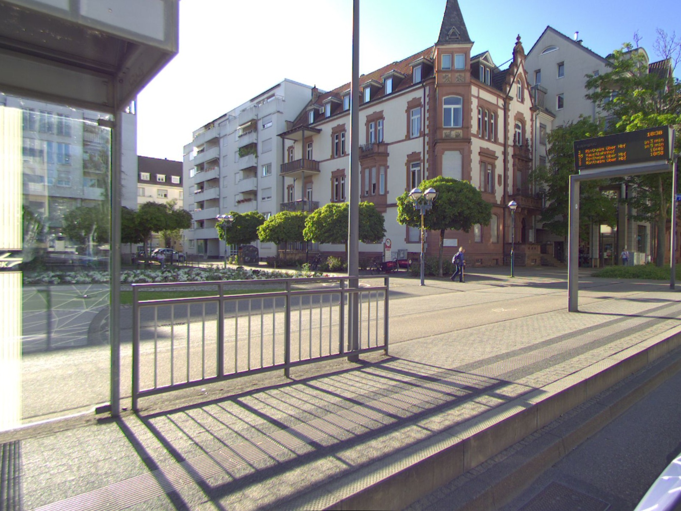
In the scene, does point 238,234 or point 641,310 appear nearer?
point 641,310

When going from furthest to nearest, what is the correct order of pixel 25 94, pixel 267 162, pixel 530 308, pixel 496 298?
pixel 267 162, pixel 496 298, pixel 530 308, pixel 25 94

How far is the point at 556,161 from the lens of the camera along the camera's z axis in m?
32.9

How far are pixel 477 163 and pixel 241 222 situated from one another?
71.9ft

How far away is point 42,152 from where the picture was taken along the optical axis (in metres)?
46.3

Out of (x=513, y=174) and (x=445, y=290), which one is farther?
(x=513, y=174)

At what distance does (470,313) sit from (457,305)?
5.77ft

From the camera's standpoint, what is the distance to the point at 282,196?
48.5 meters

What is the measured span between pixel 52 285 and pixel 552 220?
33.6 m

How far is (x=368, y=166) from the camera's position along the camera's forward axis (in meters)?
35.7

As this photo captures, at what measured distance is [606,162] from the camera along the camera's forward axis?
27.4 ft

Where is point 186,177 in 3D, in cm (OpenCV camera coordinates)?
(-2540, -1236, 6992)

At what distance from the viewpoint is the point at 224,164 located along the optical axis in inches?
2298

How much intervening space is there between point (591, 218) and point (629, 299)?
2454 cm

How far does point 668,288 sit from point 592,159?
791 cm

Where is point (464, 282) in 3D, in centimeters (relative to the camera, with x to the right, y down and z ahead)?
(525, 112, 1780)

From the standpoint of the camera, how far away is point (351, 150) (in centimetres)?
489

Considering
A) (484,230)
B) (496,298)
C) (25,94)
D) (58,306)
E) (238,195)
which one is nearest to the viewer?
(25,94)

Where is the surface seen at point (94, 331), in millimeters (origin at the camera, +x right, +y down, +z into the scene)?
(-4565, 1365, 7949)

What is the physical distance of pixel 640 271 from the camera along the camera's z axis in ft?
70.2

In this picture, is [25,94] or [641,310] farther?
[641,310]

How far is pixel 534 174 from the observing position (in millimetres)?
33541

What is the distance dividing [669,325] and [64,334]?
1010 cm
